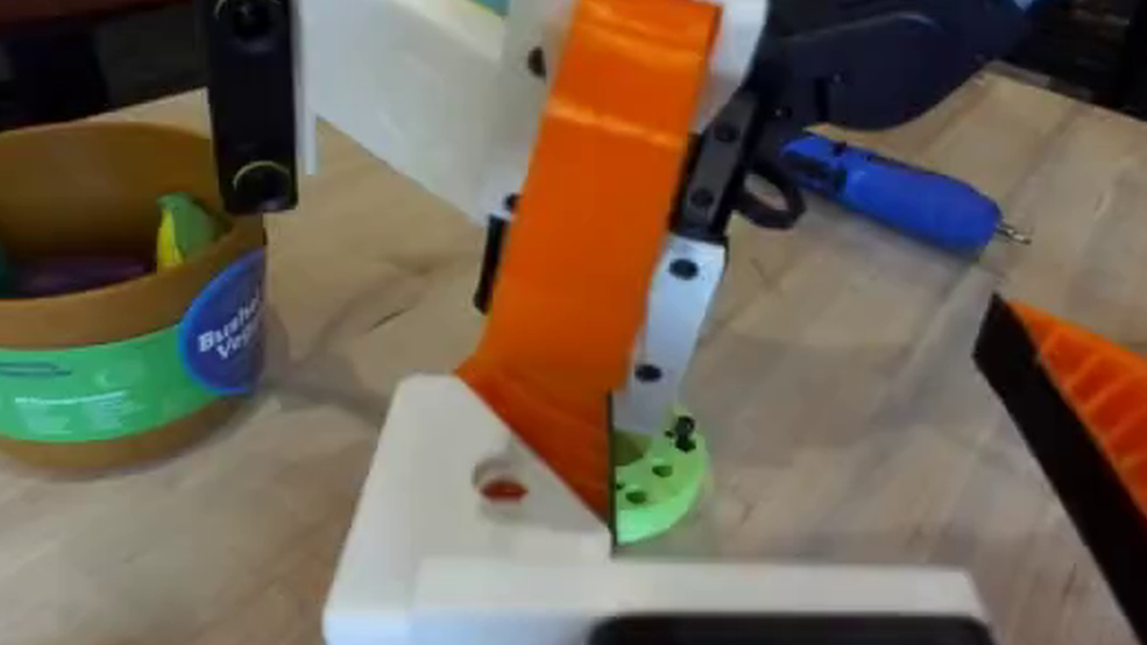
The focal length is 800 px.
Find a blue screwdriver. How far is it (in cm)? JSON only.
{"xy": [918, 202], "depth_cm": 53.0}
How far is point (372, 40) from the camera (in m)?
0.238
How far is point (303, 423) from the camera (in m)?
0.361
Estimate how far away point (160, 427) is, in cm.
31.6
